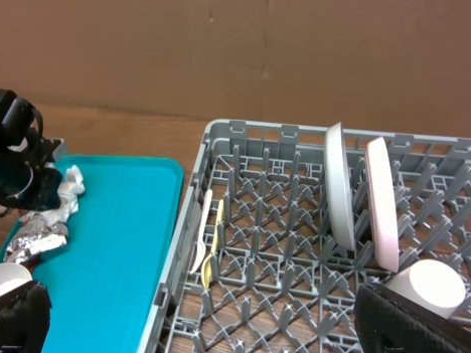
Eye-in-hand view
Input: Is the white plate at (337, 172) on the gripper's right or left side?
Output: right
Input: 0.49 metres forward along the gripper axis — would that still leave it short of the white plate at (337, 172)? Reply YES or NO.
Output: NO
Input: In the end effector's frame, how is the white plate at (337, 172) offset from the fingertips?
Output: right 0.161 metres, down 0.083 metres and forward 0.289 metres
